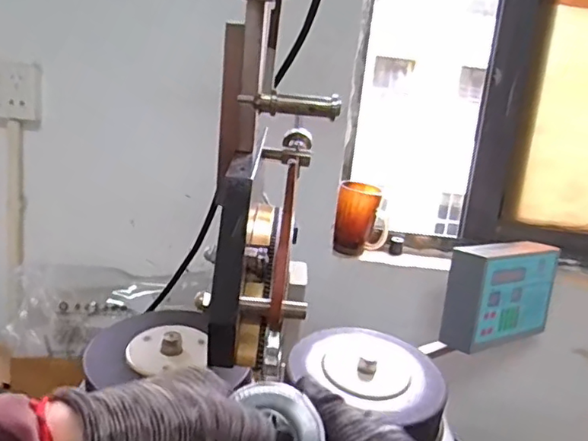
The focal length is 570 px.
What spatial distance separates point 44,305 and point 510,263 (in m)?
0.719

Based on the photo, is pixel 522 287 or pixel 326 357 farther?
pixel 522 287

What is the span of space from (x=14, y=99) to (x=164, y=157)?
0.253 meters

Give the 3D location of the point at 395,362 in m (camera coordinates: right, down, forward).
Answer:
(0.086, 0.120, 0.484)

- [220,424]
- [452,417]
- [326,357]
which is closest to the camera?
[220,424]

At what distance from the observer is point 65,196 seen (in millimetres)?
987

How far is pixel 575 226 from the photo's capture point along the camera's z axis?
106.3 cm

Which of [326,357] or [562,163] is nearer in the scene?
[326,357]

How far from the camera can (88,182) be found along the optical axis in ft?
3.236

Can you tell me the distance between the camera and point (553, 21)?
101.9 cm

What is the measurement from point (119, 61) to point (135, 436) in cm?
81.6

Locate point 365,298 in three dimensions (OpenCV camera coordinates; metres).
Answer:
(0.125, 0.137, 1.004)

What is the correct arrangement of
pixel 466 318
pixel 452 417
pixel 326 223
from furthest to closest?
pixel 452 417
pixel 326 223
pixel 466 318

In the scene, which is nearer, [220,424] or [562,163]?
[220,424]

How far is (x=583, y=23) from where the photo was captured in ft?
3.302

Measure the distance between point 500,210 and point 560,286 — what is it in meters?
0.174

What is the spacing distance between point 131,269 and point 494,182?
680 millimetres

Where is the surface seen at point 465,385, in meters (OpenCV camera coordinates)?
(0.325, 0.314, 1.088)

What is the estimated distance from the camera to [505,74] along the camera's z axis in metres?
1.009

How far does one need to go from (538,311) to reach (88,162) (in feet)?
2.617

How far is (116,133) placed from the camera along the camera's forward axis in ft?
3.208

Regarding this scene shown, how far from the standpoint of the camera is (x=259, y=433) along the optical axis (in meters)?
0.287

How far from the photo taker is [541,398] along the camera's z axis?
1052 mm
